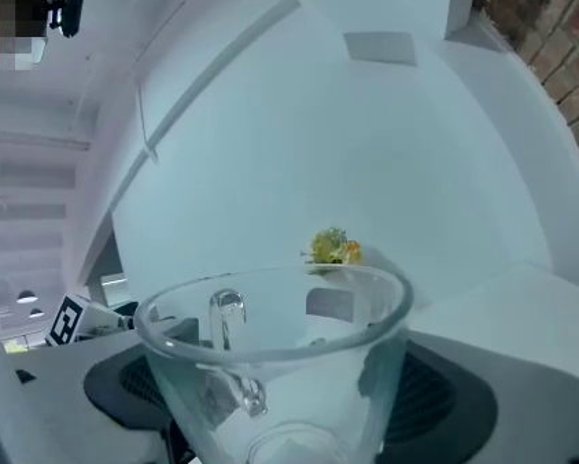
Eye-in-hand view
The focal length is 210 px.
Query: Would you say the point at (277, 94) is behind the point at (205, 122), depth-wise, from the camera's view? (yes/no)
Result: no
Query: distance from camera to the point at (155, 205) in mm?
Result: 1200
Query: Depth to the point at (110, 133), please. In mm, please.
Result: 1520
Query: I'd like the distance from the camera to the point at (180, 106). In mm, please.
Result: 1012
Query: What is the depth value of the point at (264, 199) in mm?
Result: 813
